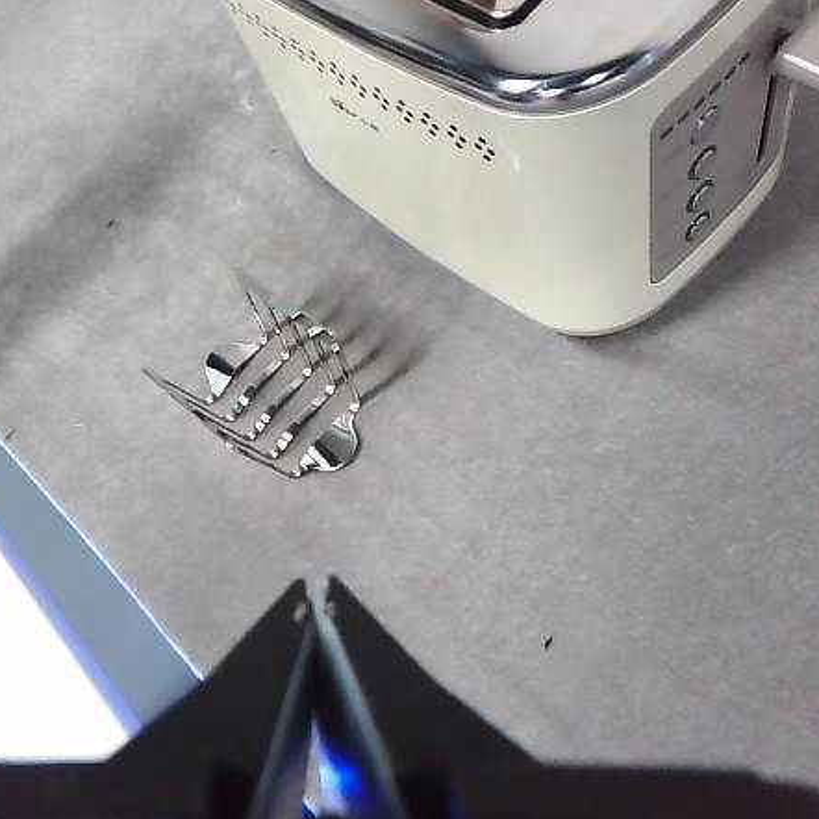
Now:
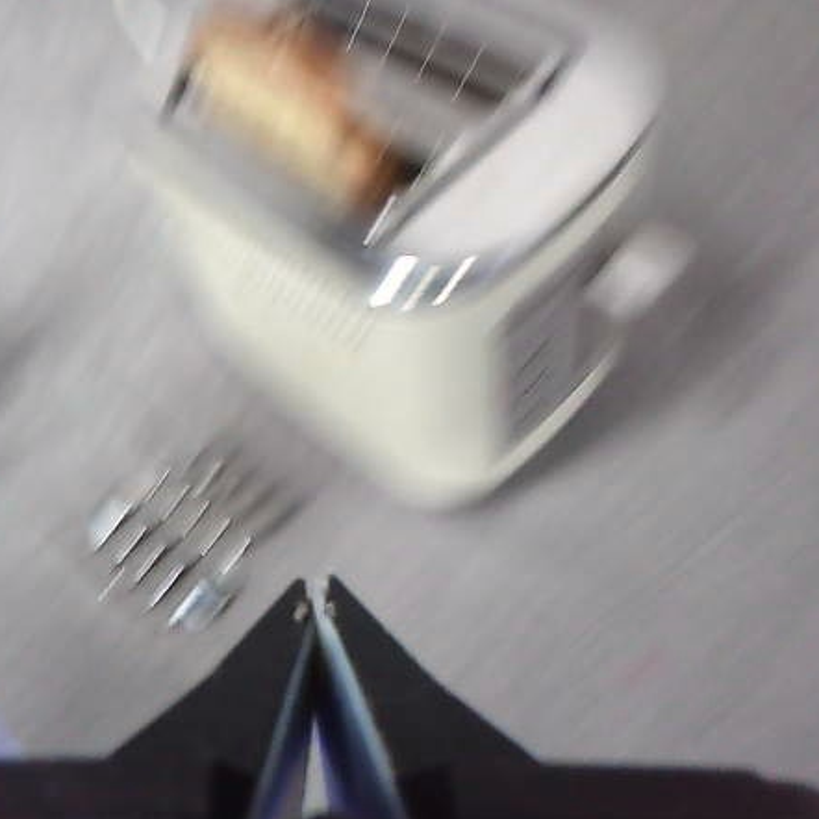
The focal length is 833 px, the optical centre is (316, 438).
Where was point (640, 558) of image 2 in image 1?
[817, 392]
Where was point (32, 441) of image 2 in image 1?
[134, 298]
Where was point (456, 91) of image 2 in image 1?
out of view
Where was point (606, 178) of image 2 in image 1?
out of view
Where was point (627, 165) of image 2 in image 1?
out of view
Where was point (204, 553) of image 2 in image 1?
[318, 407]
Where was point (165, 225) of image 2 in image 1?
[251, 39]
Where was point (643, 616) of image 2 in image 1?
out of view
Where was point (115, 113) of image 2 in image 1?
out of view
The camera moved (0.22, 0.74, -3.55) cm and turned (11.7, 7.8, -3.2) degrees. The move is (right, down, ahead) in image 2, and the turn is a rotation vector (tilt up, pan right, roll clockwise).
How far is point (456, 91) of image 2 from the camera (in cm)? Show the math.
In image 1: out of view, so can't triangulate
Estimated depth ≈ 38.5 cm
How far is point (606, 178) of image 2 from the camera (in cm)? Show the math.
In image 1: out of view, so can't triangulate
Estimated depth ≈ 34.3 cm
